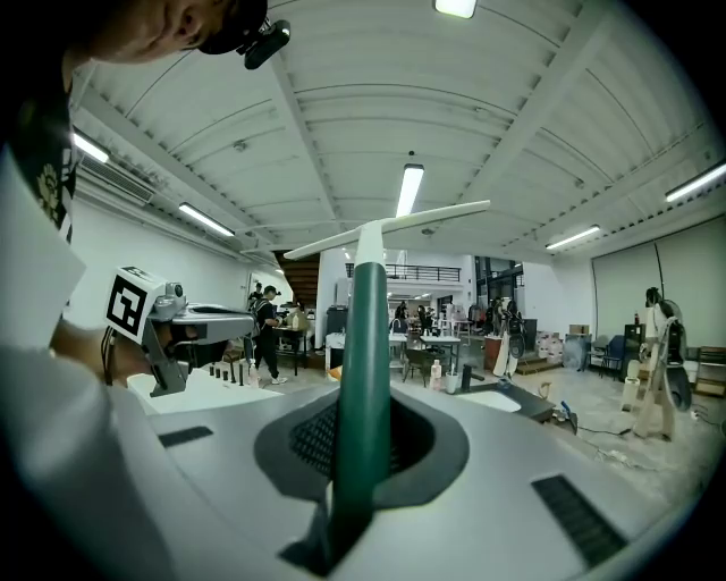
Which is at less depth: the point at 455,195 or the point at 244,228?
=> The point at 455,195.
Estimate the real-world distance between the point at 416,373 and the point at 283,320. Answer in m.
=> 3.02 m.
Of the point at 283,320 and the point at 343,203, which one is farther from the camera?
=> The point at 283,320.
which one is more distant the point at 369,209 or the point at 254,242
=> The point at 254,242.
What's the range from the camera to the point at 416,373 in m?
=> 3.23 m.
